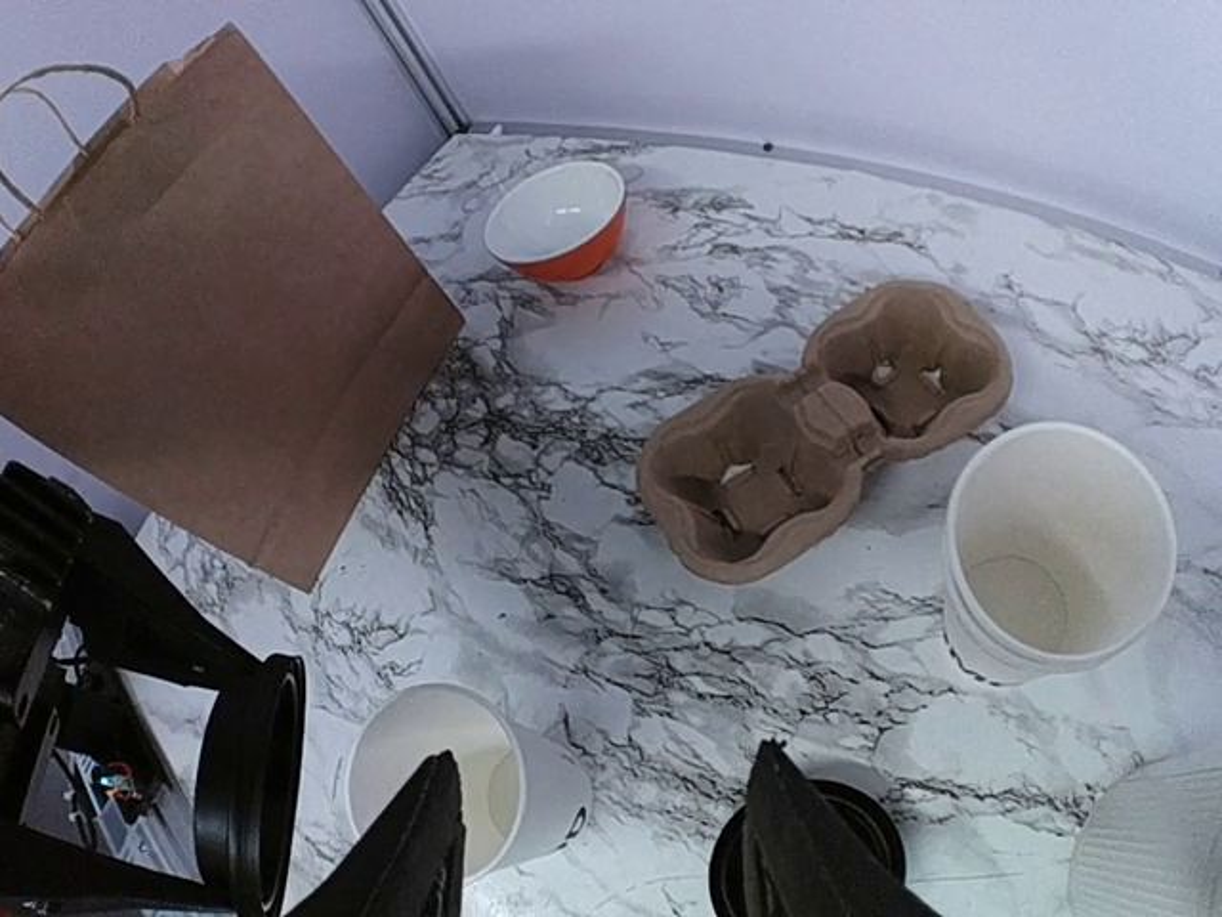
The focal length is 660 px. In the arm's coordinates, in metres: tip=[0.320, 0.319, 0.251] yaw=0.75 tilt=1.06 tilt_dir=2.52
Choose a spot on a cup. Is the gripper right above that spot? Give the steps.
Cup: pixel (1058, 558)
Where the gripper would land: (766, 808)
Gap right in the picture ≈ 0.156 m
Gap up in the picture ≈ 0.085 m
Picture right, in the arm's axes = (cos(yaw), sin(yaw)) = (cos(0.75), sin(0.75)) = (0.732, 0.682)
Picture up, in the arm's axes = (-sin(yaw), cos(yaw)) = (-0.682, 0.732)
Move = gap right × picture right + gap up × picture up = 0.156 × (0.732, 0.682) + 0.085 × (-0.682, 0.732) = (0.056, 0.169) m
Target = tip + move = (0.320, 0.319) + (0.056, 0.169) = (0.376, 0.488) m
Length of the move = √(0.056² + 0.169²) = 0.178 m
Lined up (within 0.02 m)? 0.178 ≥ 0.02, so no
